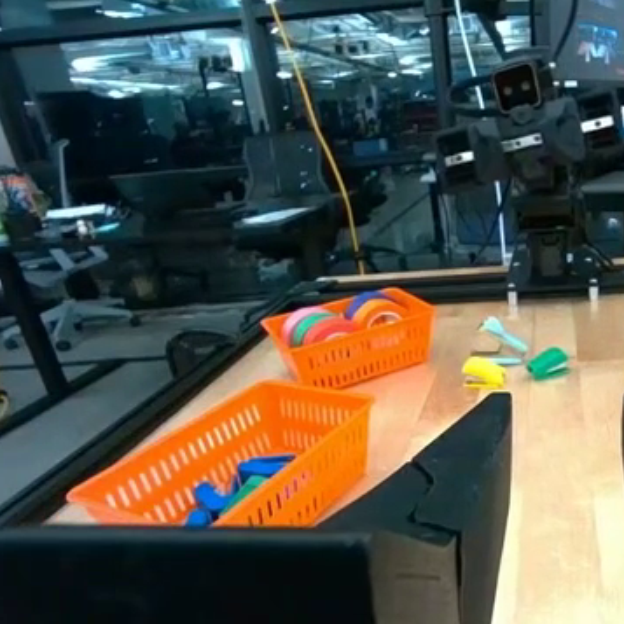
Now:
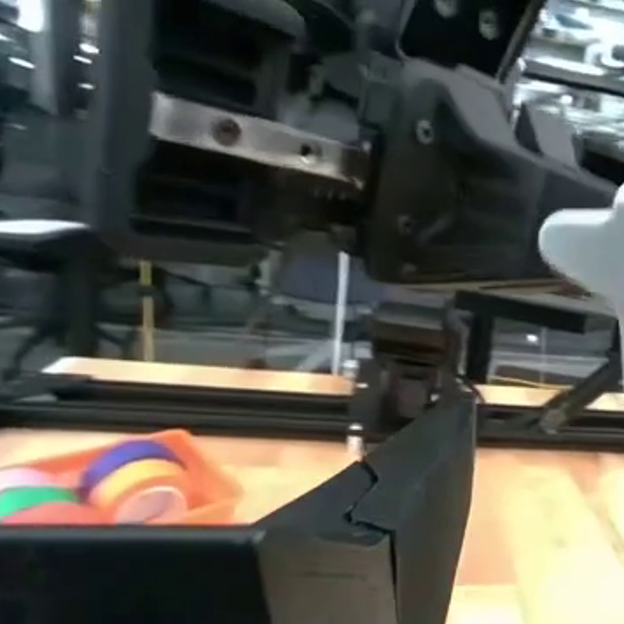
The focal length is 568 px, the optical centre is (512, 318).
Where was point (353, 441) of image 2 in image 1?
[511, 295]
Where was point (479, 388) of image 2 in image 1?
[610, 258]
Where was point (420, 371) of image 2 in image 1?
[554, 237]
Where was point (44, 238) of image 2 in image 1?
[285, 221]
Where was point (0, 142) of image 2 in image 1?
[241, 160]
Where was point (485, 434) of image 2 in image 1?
[613, 283]
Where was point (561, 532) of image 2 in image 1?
out of view
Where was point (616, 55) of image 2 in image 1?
out of view
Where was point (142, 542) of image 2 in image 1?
on the gripper
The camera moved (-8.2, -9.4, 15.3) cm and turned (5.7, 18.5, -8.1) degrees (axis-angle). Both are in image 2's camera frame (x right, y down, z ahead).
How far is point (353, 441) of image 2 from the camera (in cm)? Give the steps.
Match in image 1: (511, 295)
Lens distortion: small
Without the rotation = (511, 295) rotated by (-5.7, -18.5, 8.1) degrees = (321, 339)
Shift in y = 339 - 441 = -102 px
Pixels from centre = 339 - 318 = 21 px
Depth = (focal length * move down - pixels from centre * move ahead) / shift = (568 * (-9.4) - 21 * 15.3) / (-102) = (-5339.2 - 321.3) / (-102) = -5660.5 / (-102) = 55.5 cm
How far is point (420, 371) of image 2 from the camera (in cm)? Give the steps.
Match in image 1: (554, 237)
Lens distortion: small
Without the rotation = (554, 237) rotated by (-5.7, -18.5, 8.1) degrees = (376, 287)
Shift in y = 287 - 371 = -84 px
Pixels from centre = 287 - 318 = -31 px
Depth = (focal length * move down - pixels from centre * move ahead) / shift = (568 * (-9.4) - (-31) * 15.3) / (-84) = (-5339.2 - (-474.3)) / (-84) = -4864.9 / (-84) = 57.9 cm
